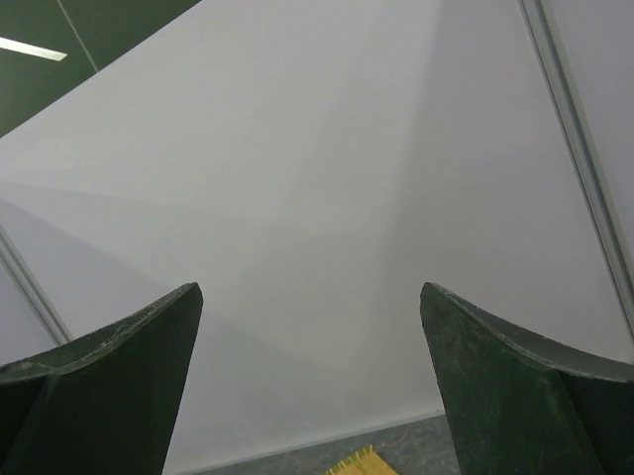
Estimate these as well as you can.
the surface at (44, 78) range from camera (centimetres) ... 147.4
farther of the surface at (311, 196) and the surface at (80, 48) ... surface at (80, 48)
the surface at (395, 426) camera distance (centimetres) ... 82.6
the surface at (49, 54) depth (centimetres) ... 144.7
the surface at (541, 276) depth value (centimetres) ... 71.5
viewer distance to the surface at (88, 92) (centimetres) ... 81.2
estimated 3D distance, the surface at (395, 426) to the surface at (311, 196) (centimetres) ... 52.1
